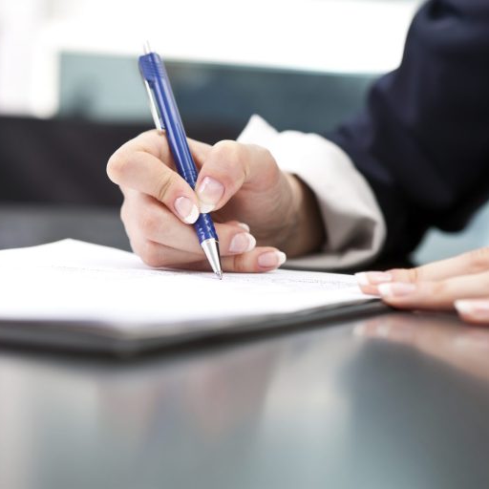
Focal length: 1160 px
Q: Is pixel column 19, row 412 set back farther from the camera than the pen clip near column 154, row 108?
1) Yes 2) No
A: 2
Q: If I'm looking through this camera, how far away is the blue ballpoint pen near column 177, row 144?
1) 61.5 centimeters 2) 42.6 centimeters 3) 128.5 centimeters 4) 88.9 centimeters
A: 1
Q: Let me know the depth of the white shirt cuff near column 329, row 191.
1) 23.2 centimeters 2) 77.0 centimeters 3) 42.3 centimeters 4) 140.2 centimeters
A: 2
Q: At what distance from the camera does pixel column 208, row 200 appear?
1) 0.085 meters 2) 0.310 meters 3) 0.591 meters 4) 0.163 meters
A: 3
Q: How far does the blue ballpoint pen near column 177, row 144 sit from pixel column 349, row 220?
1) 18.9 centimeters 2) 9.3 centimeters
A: 1
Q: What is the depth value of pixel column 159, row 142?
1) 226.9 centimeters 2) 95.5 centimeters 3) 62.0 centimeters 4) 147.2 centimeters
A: 3
